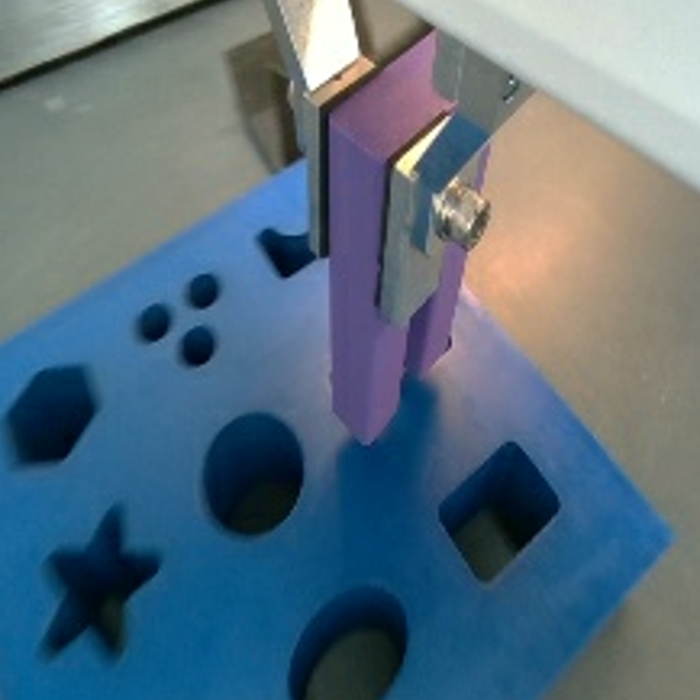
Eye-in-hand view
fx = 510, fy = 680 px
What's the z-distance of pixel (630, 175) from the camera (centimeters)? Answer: Depth: 35.8 cm.
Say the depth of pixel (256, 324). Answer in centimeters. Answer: Estimated at 24.4 cm.
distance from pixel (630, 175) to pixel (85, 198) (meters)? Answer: Close to 0.390 m.
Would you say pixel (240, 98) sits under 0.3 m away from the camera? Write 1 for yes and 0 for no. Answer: 0
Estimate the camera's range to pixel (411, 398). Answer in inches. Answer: Depth: 8.8 in.
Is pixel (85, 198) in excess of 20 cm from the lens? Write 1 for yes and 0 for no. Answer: 1
